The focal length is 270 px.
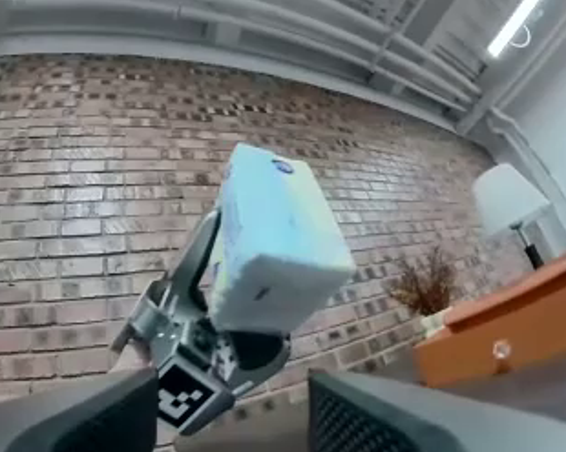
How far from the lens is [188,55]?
1536 mm

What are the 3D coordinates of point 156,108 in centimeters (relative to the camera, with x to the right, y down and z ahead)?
(-54.5, -53.7, 109.1)

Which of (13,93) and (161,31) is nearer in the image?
(13,93)

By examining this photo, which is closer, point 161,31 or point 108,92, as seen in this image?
point 108,92

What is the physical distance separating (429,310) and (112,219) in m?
0.956

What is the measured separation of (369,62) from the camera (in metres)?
2.173

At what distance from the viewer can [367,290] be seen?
3.245ft

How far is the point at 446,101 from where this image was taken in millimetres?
2873

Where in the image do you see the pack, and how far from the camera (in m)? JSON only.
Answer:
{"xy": [278, 234], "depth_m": 0.178}

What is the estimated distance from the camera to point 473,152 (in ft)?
10.266

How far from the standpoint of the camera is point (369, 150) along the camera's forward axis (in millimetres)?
1688

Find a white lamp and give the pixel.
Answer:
(513,201)

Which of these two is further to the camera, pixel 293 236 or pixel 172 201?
pixel 172 201

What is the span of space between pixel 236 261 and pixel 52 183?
2.842 ft

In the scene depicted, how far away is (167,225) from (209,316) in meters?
0.644

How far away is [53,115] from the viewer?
0.828 metres

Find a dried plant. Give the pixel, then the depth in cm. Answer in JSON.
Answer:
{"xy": [433, 277], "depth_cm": 76.7}

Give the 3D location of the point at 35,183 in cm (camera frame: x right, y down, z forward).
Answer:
(-76.4, -14.9, 64.6)

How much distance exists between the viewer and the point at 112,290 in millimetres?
595

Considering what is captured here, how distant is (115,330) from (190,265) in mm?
481
